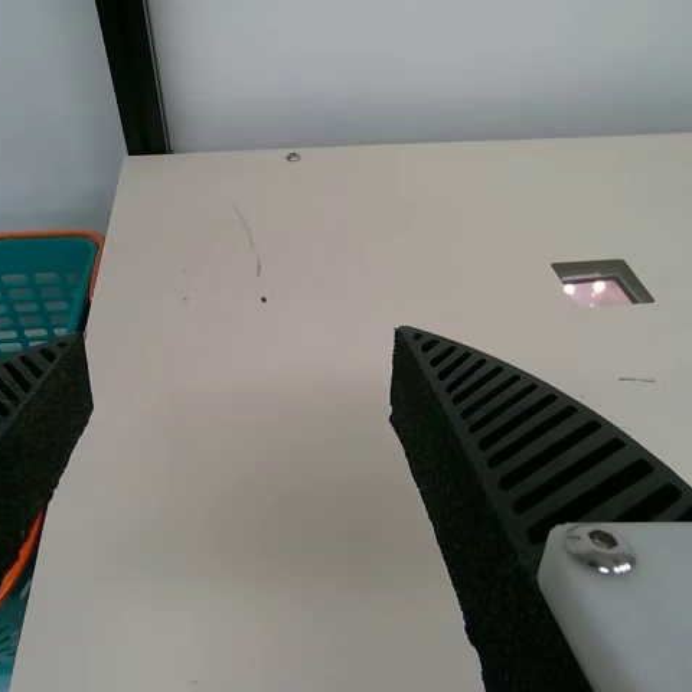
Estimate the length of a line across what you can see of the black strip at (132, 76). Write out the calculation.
Actual span ≈ 4.0 cm
Endpoints: (113, 80), (155, 72)
Apparent span = √((155 - 113)² + (80 - 72)²) = 43 px
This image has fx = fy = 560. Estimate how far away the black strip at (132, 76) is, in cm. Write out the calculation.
Depth = focal length · actual span / apparent span = 560 · 4.0 / 43 = 52.1 cm
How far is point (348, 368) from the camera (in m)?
0.377
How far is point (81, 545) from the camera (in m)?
0.297
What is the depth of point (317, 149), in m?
0.563
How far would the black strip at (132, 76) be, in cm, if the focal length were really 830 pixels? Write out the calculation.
Depth = focal length · actual span / apparent span = 830 · 4.0 / 43 = 77.2 cm
